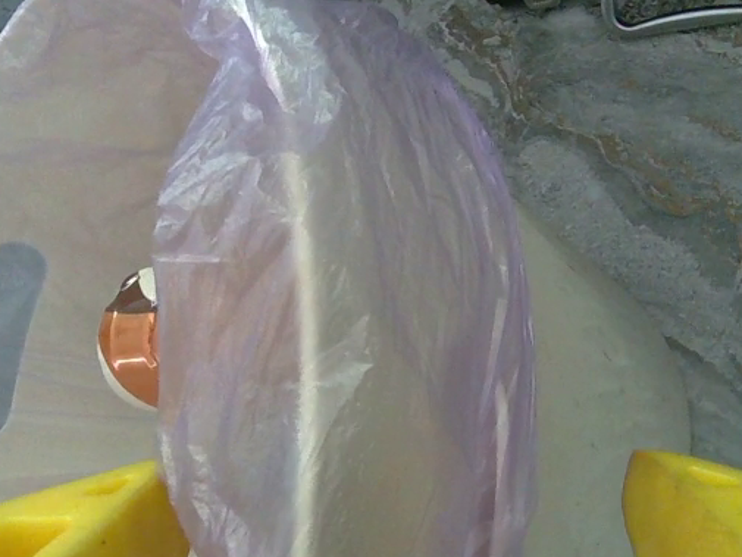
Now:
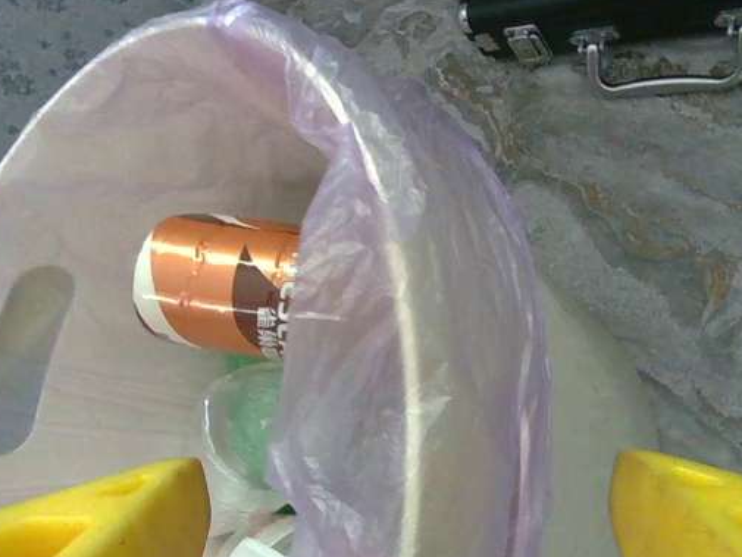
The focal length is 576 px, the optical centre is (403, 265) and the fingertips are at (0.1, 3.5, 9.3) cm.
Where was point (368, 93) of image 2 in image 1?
out of view
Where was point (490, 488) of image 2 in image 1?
[444, 485]
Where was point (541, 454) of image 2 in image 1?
[523, 437]
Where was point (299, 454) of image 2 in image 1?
[184, 441]
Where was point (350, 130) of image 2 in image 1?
[242, 26]
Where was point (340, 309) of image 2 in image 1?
[219, 246]
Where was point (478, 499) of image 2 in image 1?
[424, 502]
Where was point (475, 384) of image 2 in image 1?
[414, 347]
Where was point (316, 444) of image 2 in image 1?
[204, 428]
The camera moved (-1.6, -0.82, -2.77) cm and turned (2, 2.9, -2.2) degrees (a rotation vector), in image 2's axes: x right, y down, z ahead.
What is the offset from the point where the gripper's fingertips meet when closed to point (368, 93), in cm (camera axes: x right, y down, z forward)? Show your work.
Same point in image 1: out of view, so can't triangulate
Depth ≈ 12.6 cm
Right of the camera = (x - centre x) · depth / focal length = (368 - 403) · 12.6 / 576 = -0.8 cm
Down from the camera = (y - centre y) · depth / focal length = (93 - 265) · 12.6 / 576 = -3.8 cm
Offset = (right, down, depth) - fingertips = (-0.8, -3.8, 12.6) - (0.1, 3.5, 9.3) = (-0.9, -7.3, 3.3) cm
Between the fingers? no
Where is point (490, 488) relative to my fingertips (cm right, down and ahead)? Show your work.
Same point in image 1: (444, 485)
Lens distortion: small
Without the rotation = (444, 485) rotated by (-2, -2.9, 2.2) degrees = (406, 509)
Shift in x = 406 - 490 = -84 px
Pixels from centre = 406 - 403 = 3 px
Depth = (focal length · move right - pixels from centre · move ahead) / shift = (576 · (-1.6) - 3 · (-2.77)) / (-84) = (-921.6 - (-8.31)) / (-84) = -913.29 / (-84) = 10.9 cm
Right of the camera = (x - centre x) · depth / focal length = (490 - 403) · 10.9 / 576 = 1.6 cm
Down from the camera = (y - centre y) · depth / focal length = (488 - 265) · 10.9 / 576 = 4.2 cm
Offset = (right, down, depth) - fingertips = (1.6, 4.2, 10.9) - (0.1, 3.5, 9.3) = (1.5, 0.7, 1.6) cm
Between the fingers? maybe
